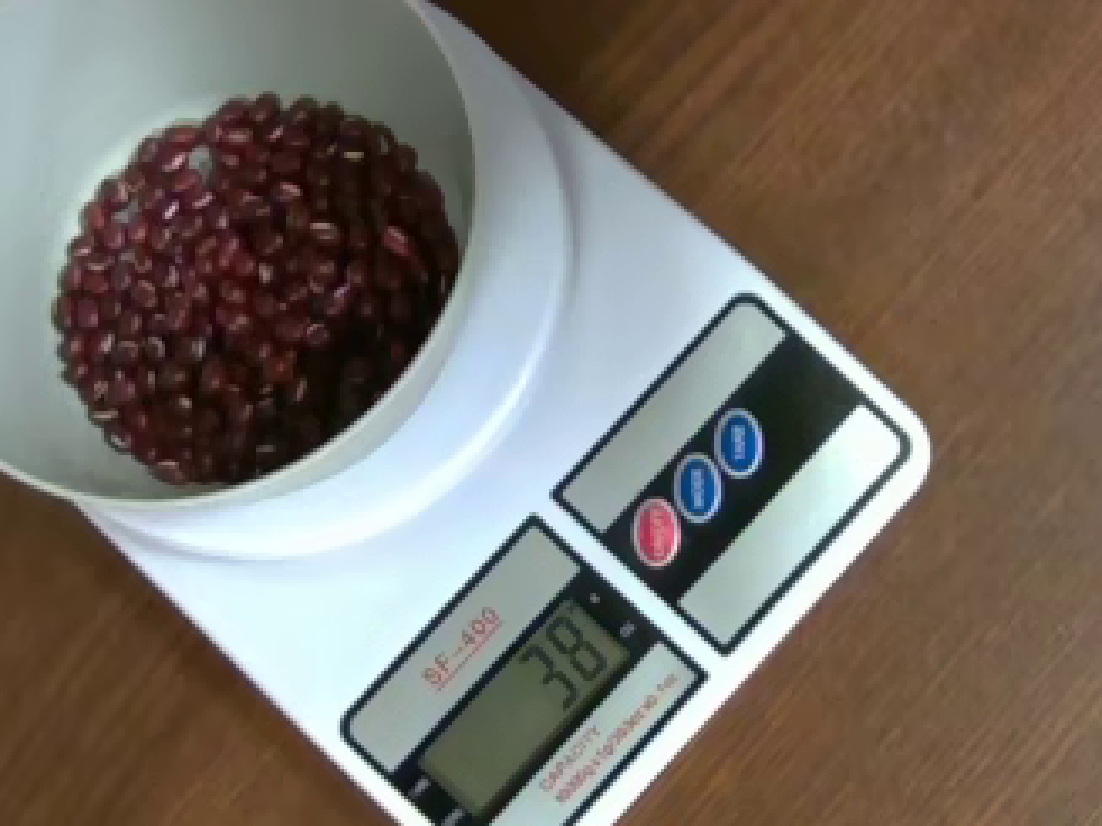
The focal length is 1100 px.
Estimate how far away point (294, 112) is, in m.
0.25
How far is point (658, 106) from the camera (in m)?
0.29
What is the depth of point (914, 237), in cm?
28.2
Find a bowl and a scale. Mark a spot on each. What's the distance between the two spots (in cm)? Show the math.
Bowl: at (89, 59), depth ≈ 23.2 cm
Scale: at (500, 608), depth ≈ 25.5 cm
Offset across the image ≈ 14.6 cm
Depth offset = 25.5 - 23.2 = 2.3 cm
Straight-line distance = √(offset across the image² + depth offset²) = √(14.6² + 2.3²) = 14.8 cm
